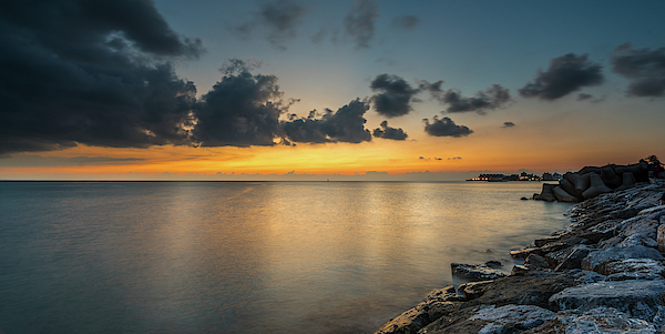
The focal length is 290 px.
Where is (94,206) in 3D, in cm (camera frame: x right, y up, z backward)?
(-3624, -608, -4494)

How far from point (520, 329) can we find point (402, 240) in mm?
15669

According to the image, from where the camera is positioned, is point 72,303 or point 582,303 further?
point 72,303

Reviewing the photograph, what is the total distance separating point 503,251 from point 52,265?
22486 mm

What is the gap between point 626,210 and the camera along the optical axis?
1565 centimetres

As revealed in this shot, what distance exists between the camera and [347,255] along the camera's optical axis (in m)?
15.5

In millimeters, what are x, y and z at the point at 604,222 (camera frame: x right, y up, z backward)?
(14286, -2910, -15477)

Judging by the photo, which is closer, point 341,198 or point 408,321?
point 408,321

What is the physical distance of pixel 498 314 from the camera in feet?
16.3

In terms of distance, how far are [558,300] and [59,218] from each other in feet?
138

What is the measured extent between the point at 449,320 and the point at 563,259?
5.81m

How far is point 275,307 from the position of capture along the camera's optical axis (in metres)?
9.01

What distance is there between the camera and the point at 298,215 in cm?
3447

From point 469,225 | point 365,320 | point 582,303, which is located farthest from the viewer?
point 469,225

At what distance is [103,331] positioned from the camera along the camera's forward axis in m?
7.80

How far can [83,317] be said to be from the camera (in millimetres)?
8508

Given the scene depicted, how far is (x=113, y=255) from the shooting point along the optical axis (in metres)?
15.5

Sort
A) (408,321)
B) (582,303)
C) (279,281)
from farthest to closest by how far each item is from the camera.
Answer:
(279,281) > (408,321) > (582,303)

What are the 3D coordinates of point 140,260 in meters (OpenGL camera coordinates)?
(-9.58, -4.64, -14.68)

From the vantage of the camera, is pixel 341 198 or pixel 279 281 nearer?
pixel 279 281

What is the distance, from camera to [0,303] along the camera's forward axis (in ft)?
31.2

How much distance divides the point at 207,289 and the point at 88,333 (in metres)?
3.46

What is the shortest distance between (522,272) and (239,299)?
30.4ft
